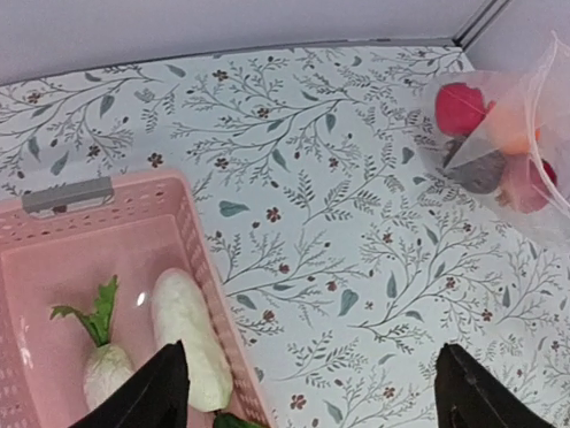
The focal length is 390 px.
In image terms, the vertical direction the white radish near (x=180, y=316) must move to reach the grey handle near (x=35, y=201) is up.
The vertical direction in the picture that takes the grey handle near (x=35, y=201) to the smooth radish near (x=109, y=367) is down.
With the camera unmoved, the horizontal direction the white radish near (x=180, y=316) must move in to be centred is right.
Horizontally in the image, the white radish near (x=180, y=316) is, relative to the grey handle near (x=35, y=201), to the right.
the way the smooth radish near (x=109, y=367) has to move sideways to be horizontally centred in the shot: right.
